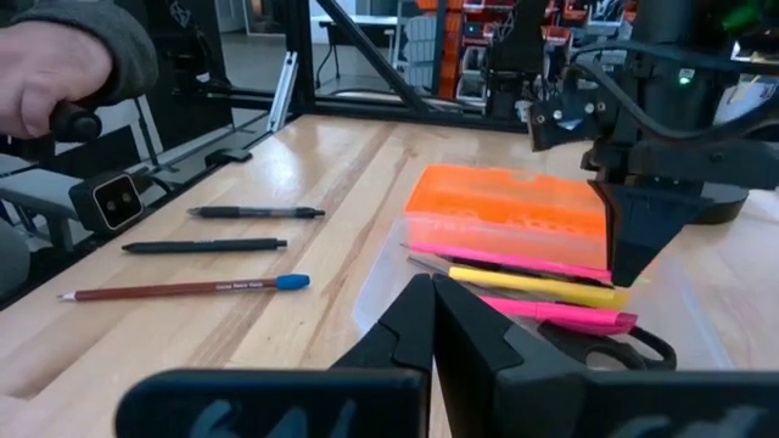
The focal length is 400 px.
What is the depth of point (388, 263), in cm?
33.1
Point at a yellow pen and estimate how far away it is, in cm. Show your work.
Location: (588, 296)
Endpoints: (448, 273), (627, 302)
Span in pixels = sqrt((627 - 448)^2 + (302 - 273)^2) = 181 px
Physical span: about 13.1 cm
Distance from the camera = focal length * physical span / span in pixels = 400 * 13.1 / 181 = 29.0 cm
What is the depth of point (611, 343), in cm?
24.7
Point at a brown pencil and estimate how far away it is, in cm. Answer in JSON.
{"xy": [290, 281], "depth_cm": 30.7}
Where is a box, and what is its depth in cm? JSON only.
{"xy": [663, 299], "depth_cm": 30.5}
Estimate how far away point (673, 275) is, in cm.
33.2
